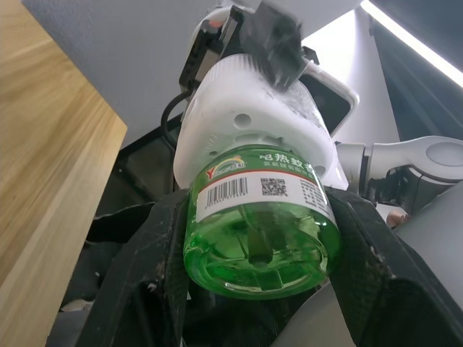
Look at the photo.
gripper aperture needed for the green liquid bottle?
a) 20 mm b) 38 mm c) 10 mm
=> b)
The green liquid bottle is how far from the camera?
a) 68 mm b) 18 mm c) 35 mm d) 133 mm
=> a)
